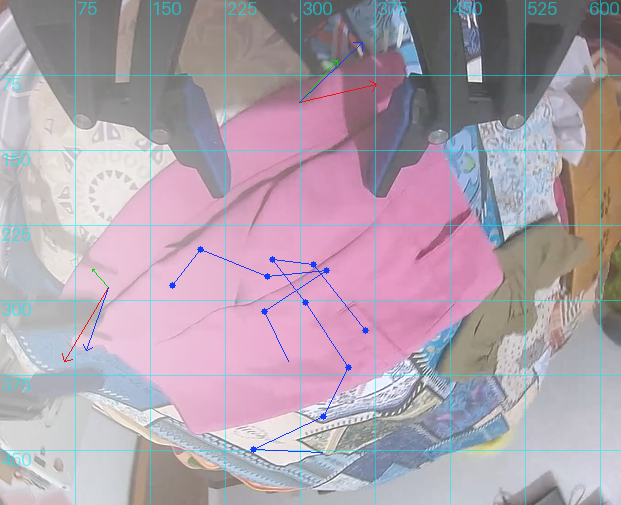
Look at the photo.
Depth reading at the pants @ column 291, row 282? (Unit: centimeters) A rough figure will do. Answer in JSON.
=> {"estimate_cm": 16}
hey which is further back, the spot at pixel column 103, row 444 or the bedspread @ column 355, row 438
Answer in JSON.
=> {"estimate": "spot at pixel column 103, row 444"}
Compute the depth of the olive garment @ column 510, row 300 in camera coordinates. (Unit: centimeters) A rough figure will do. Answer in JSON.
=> {"estimate_cm": 40}
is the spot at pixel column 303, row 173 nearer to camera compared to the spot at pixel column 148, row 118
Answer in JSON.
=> {"estimate": false}
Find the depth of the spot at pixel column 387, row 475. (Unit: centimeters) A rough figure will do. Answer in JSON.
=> {"estimate_cm": 56}
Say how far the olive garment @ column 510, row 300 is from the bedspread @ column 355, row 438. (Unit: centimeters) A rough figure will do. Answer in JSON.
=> {"estimate_cm": 36}
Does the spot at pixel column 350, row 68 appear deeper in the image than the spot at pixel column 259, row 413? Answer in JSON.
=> {"estimate": false}
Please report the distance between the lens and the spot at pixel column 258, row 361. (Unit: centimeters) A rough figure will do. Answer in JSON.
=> {"estimate_cm": 21}
